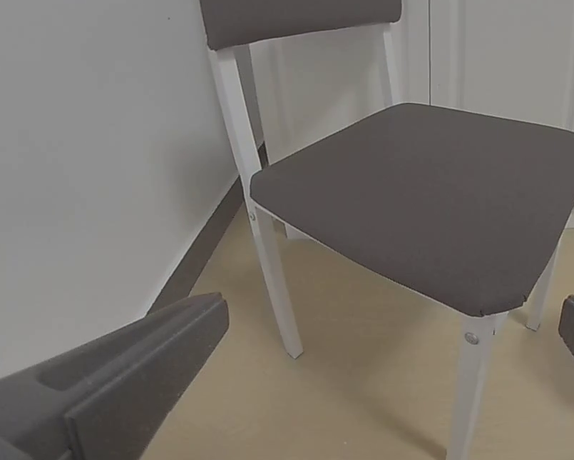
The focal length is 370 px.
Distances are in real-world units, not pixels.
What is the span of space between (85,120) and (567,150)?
2.569ft

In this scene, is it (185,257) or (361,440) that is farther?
(185,257)

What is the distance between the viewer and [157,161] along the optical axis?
33.21 inches

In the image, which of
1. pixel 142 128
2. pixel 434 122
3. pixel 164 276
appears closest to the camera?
pixel 434 122

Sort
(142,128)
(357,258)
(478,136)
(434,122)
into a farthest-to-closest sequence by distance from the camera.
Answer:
(142,128)
(434,122)
(478,136)
(357,258)

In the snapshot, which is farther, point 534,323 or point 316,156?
point 534,323

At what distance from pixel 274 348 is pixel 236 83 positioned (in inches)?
21.93

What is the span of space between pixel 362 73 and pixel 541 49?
1.320 feet

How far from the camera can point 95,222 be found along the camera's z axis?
681 millimetres

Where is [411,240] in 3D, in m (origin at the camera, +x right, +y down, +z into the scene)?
(0.114, 0.013, 0.340)

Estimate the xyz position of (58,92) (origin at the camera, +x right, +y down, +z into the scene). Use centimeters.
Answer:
(-38.8, -19.6, 56.2)

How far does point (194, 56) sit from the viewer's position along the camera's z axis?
0.925 m

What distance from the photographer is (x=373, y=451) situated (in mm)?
596

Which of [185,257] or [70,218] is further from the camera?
[185,257]

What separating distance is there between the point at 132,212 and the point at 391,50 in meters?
0.615

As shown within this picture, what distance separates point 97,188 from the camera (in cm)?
68.0

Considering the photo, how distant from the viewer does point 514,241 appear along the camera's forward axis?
0.303 metres

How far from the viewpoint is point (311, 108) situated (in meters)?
0.811

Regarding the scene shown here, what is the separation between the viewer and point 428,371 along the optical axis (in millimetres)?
685

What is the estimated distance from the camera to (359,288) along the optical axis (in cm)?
89.7

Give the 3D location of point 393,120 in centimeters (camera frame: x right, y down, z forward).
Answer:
(17.6, -18.0, 58.2)

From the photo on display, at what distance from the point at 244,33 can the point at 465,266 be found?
0.369 metres

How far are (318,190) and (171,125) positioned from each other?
22.57 inches
